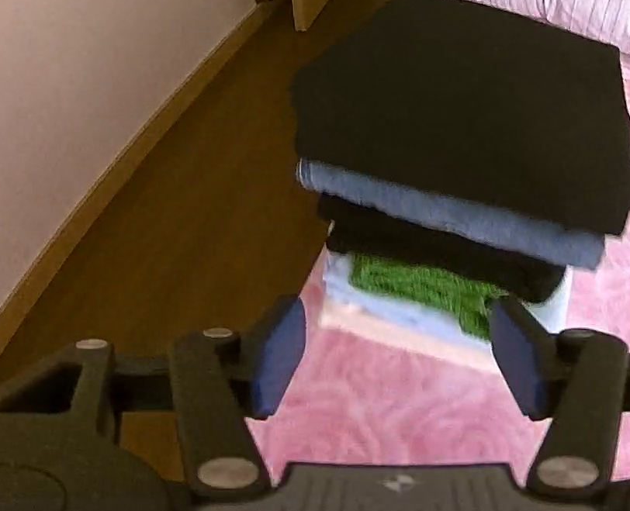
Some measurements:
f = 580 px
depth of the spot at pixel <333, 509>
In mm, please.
61 mm
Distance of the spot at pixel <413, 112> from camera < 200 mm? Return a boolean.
false
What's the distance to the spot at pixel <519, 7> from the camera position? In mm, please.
890 mm
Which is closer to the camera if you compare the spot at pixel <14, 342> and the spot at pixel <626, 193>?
the spot at pixel <626, 193>
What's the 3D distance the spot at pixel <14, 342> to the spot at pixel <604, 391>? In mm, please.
1387 mm
